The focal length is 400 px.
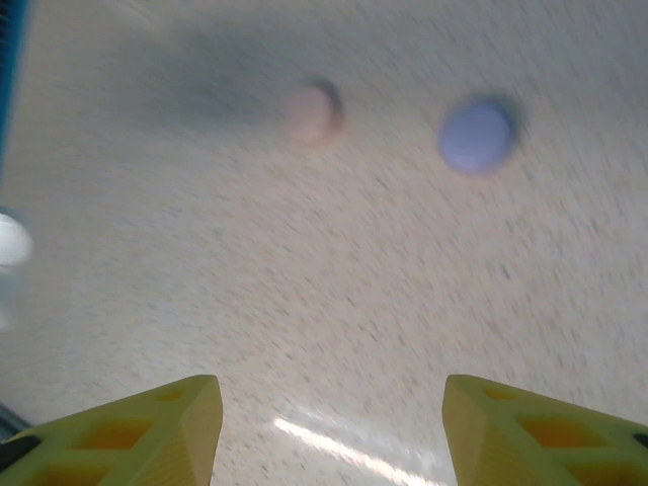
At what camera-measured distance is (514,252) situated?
0.261 metres

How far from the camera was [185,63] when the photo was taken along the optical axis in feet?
1.389

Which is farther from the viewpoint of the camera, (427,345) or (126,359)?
(126,359)

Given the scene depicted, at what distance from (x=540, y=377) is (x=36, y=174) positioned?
0.636m

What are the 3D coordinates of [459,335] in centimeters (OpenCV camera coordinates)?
(9.2, 6.1, 27.3)

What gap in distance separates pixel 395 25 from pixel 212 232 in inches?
9.55

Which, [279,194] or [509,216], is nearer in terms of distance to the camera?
[509,216]

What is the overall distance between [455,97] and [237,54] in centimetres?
22.4

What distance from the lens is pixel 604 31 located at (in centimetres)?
24.9

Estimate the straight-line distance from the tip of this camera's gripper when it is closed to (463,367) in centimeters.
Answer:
20.5

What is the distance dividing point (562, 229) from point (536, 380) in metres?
0.097

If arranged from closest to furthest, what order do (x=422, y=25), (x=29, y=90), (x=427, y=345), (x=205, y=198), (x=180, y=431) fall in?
1. (x=180, y=431)
2. (x=427, y=345)
3. (x=422, y=25)
4. (x=205, y=198)
5. (x=29, y=90)

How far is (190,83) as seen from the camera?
41.7 cm

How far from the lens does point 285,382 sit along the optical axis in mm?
332

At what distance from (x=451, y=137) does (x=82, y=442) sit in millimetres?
260

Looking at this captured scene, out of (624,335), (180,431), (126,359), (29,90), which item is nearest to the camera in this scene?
(180,431)

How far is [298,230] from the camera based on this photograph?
340mm

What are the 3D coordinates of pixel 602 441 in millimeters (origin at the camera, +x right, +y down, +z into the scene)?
(43, 31, 61)

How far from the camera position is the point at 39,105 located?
553 mm

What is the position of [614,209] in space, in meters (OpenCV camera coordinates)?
(0.175, -0.023, 0.238)

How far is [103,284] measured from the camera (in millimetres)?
454

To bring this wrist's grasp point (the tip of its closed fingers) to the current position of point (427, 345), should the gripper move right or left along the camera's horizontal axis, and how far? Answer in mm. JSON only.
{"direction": "right", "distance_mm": 71}

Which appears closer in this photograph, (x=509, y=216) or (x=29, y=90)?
(x=509, y=216)

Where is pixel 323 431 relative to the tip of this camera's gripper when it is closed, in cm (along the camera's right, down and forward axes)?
(-0.3, 11.1, 21.9)

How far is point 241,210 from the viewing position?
14.58 inches

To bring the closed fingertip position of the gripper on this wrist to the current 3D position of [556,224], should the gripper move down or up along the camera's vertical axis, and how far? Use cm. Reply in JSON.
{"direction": "up", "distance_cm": 4.9}

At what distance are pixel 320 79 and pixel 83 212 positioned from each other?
341 mm
